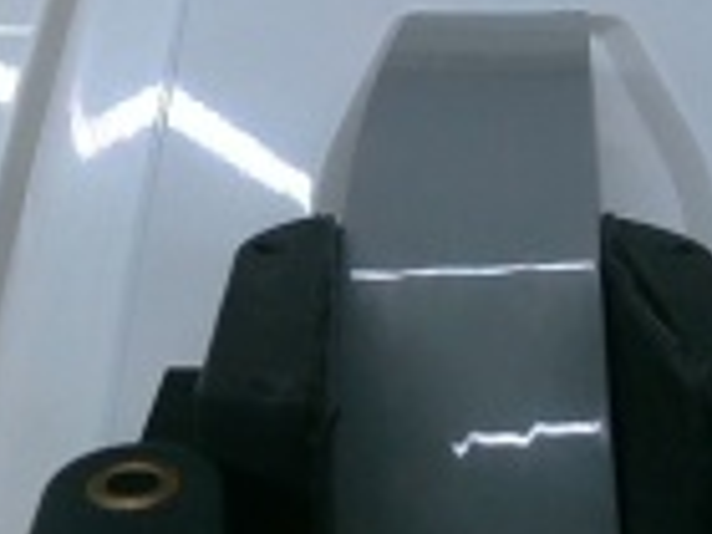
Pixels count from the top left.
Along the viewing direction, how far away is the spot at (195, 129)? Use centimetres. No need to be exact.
21 centimetres
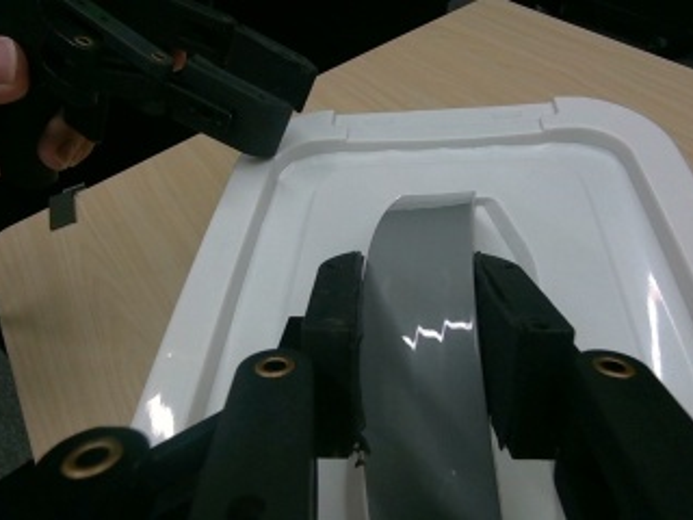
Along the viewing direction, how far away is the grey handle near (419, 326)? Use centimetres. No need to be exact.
9 centimetres
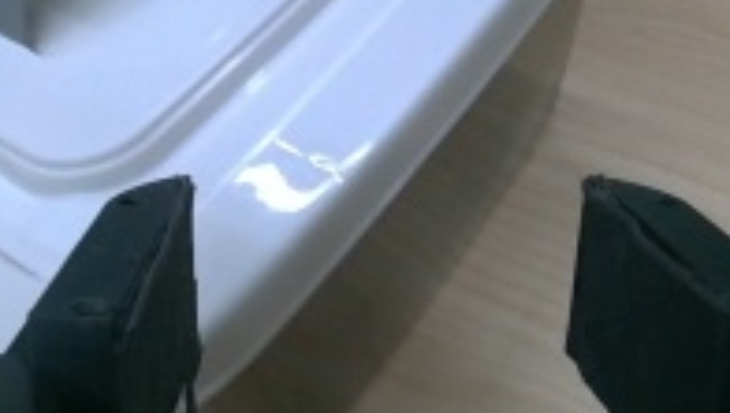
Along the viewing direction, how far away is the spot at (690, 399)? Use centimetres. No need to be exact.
8 centimetres
